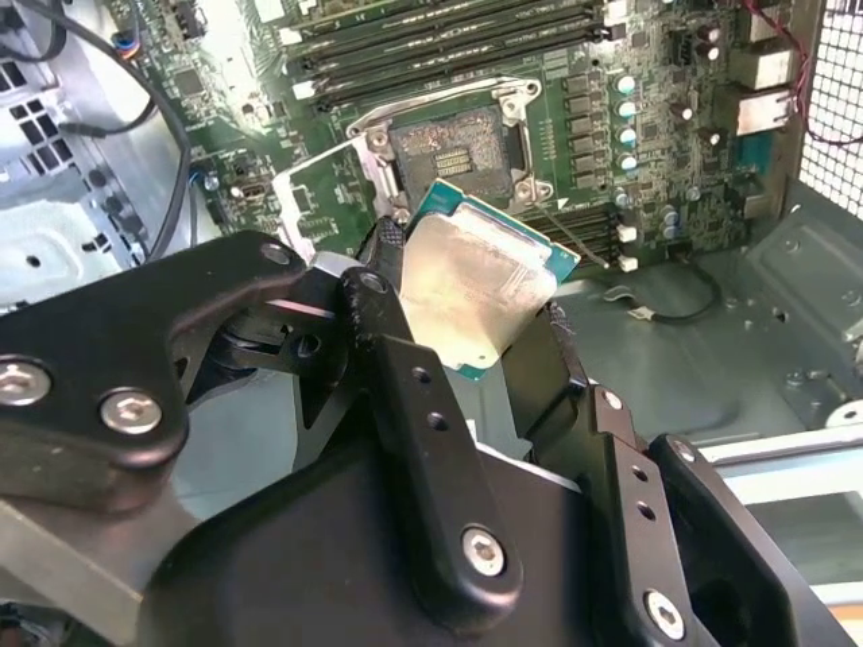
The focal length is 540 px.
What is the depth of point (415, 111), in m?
0.275
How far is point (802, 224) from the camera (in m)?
0.250
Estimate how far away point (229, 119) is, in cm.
28.0
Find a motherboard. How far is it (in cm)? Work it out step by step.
Location: (615, 121)
Edges: (192, 137), (770, 137)
Size in pixels = 770 − 192 = 578 px
Physical size ≈ 30.2 cm
Depth = focal length × physical size / size in pixels = 540 × 30.2 / 578 = 28.2 cm
